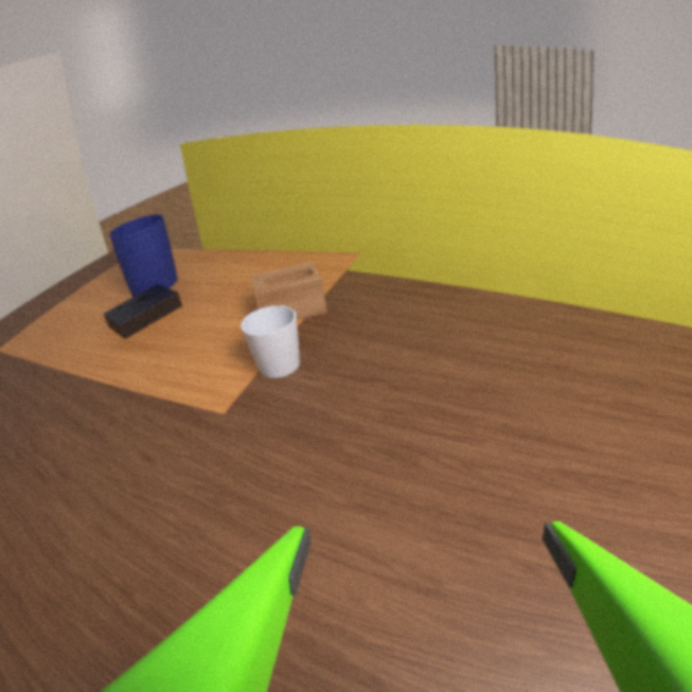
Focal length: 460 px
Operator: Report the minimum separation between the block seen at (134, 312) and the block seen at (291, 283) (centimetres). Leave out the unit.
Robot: 14
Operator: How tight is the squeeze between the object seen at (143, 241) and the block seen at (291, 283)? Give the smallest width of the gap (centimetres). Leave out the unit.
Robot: 22
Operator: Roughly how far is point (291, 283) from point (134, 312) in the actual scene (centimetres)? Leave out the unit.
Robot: 26
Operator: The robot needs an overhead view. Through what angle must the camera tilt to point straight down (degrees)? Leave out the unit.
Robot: 57
